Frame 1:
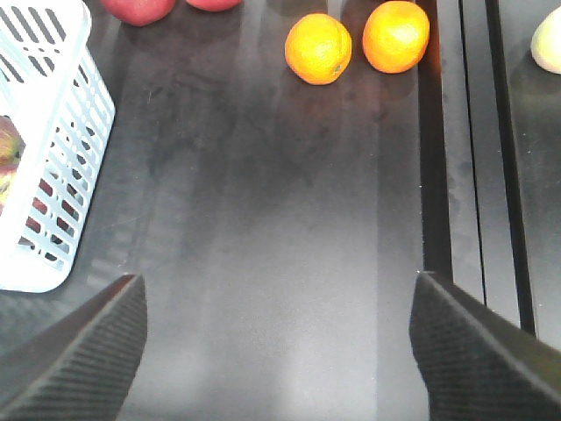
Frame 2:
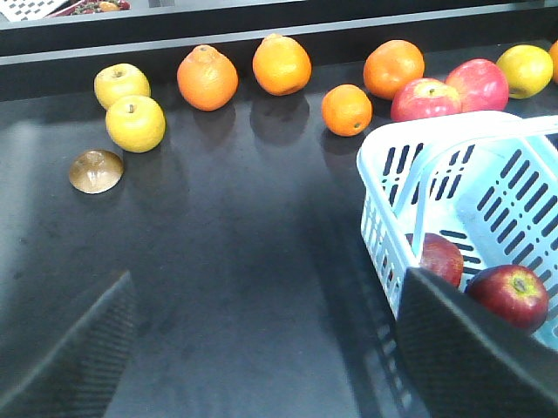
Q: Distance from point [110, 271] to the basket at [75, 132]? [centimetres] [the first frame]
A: 13.7 cm
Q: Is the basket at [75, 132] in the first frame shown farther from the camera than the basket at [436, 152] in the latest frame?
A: Yep
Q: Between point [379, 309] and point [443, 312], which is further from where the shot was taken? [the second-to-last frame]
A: Point [379, 309]
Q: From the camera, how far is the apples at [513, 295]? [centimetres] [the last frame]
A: 41.6 cm
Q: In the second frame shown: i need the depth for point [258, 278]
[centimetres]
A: 51.0 cm
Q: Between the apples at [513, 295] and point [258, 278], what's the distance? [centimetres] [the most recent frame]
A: 26.4 cm
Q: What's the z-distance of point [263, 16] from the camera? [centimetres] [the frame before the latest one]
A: 56.0 cm
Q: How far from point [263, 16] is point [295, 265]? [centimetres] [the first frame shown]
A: 32.5 cm
